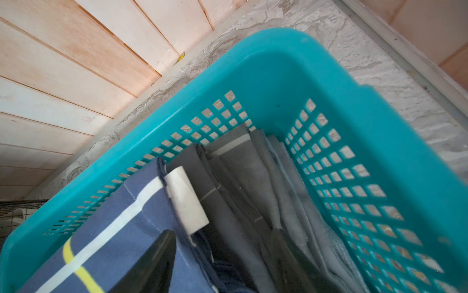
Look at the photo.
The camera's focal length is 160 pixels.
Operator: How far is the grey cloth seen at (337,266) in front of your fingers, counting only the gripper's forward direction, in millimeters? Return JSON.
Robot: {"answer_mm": 6}
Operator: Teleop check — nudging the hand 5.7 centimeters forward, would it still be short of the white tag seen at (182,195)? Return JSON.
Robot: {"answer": false}
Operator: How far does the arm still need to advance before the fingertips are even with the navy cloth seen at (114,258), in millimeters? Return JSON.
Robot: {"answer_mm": 10}
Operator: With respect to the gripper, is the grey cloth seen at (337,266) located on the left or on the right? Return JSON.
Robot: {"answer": "right"}
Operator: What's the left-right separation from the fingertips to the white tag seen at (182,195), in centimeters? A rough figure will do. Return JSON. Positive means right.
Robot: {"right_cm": -3}
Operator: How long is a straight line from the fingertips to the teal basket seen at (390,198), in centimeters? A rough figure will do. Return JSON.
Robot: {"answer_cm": 8}
